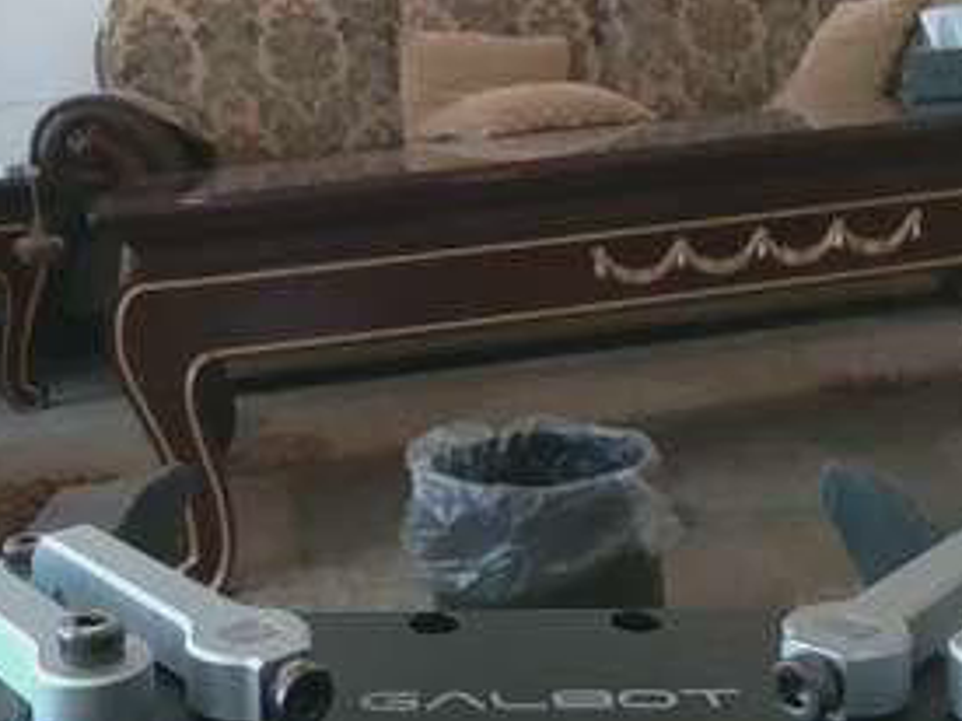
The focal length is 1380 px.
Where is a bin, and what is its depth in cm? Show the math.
Location: (533, 512)
Edges: (407, 512), (673, 512)
Apparent span = 673 − 407 = 266 px
True span ≈ 23.4 cm
Depth = focal length × true span ÷ apparent span = 1380 × 23.4 ÷ 266 = 121.4 cm
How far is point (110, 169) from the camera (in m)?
2.834
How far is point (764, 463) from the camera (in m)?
2.075
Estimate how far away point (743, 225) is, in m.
1.807
